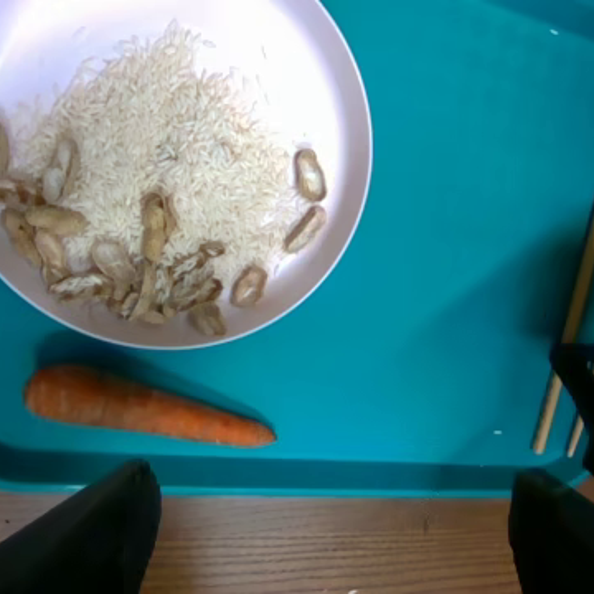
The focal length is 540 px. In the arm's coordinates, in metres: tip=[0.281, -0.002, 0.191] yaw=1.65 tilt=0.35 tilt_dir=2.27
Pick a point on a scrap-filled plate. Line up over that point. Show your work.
Scrap-filled plate: pixel (190, 89)
Where the gripper would land: (226, 275)
Offset right in the picture ≈ -0.013 m
Offset up in the picture ≈ 0.087 m
Picture right, in the arm's axes = (cos(yaw), sin(yaw)) = (cos(1.65), sin(1.65)) = (-0.079, 0.997)
Picture up, in the arm's axes = (-sin(yaw), cos(yaw)) = (-0.997, -0.079)
Move = offset right × picture right + offset up × picture up = -0.013 × (-0.079, 0.997) + 0.087 × (-0.997, -0.079) = (-0.086, -0.020) m
Goal = tip + move = (0.281, -0.002) + (-0.086, -0.020) = (0.195, -0.022) m
Length of the move = √((-0.086)² + (-0.020)²) = 0.088 m
Already lined up (within 0.02 m)? 0.088 ≥ 0.02, so no
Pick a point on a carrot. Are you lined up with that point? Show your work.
Carrot: pixel (73, 395)
Where the gripper would land: (226, 275)
Offset right in the picture ≈ -0.073 m
Offset up in the picture ≈ -0.049 m
Picture right, in the arm's axes = (cos(yaw), sin(yaw)) = (cos(1.65), sin(1.65)) = (-0.079, 0.997)
Picture up, in the arm's axes = (-sin(yaw), cos(yaw)) = (-0.997, -0.079)
Move = offset right × picture right + offset up × picture up = -0.073 × (-0.079, 0.997) + (-0.049) × (-0.997, -0.079) = (0.055, -0.069) m
Goal = tip + move = (0.281, -0.002) + (0.055, -0.069) = (0.336, -0.071) m
Length of the move = √(0.055² + (-0.069)²) = 0.088 m
Lined up (within 0.02 m)? 0.088 ≥ 0.02, so no
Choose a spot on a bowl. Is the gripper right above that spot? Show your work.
Bowl: pixel (17, 42)
Where the gripper would land: (226, 275)
Offset right in the picture ≈ -0.082 m
Offset up in the picture ≈ 0.104 m
Picture right, in the arm's axes = (cos(yaw), sin(yaw)) = (cos(1.65), sin(1.65)) = (-0.079, 0.997)
Picture up, in the arm's axes = (-sin(yaw), cos(yaw)) = (-0.997, -0.079)
Move = offset right × picture right + offset up × picture up = -0.082 × (-0.079, 0.997) + 0.104 × (-0.997, -0.079) = (-0.097, -0.090) m
Goal = tip + move = (0.281, -0.002) + (-0.097, -0.090) = (0.184, -0.092) m
Length of the move = √((-0.097)² + (-0.090)²) = 0.132 m
Lined up (within 0.02 m)? 0.132 ≥ 0.02, so no
